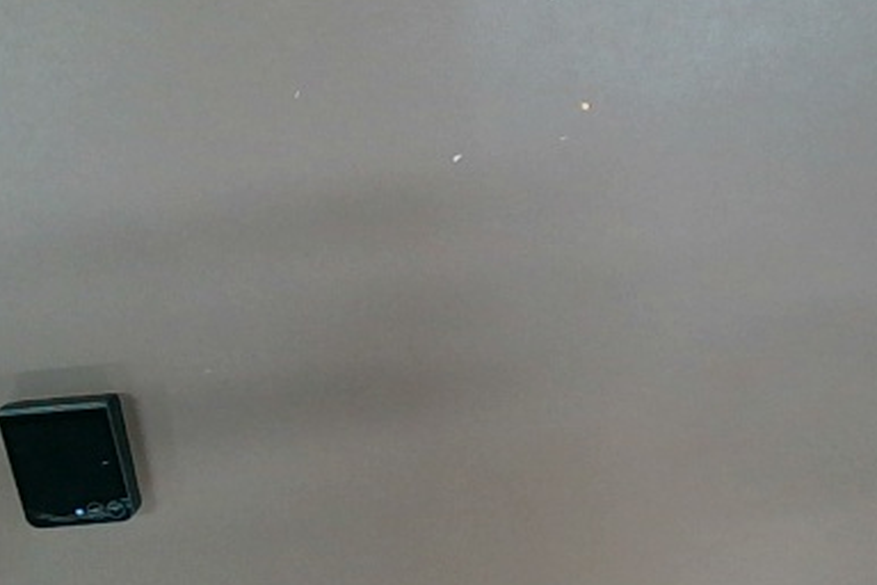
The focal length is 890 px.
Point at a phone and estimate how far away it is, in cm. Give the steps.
Pixel: (67, 449)
Edge pixels: (57, 398), (82, 521)
Span in pixels = sqrt((82 - 57)^2 + (521 - 398)^2) = 126 px
Physical span ≈ 8.3 cm
Depth = focal length * physical span / span in pixels = 890 * 8.3 / 126 = 58.6 cm
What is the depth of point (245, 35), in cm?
49.8
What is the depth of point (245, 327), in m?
0.545
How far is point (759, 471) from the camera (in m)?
0.576
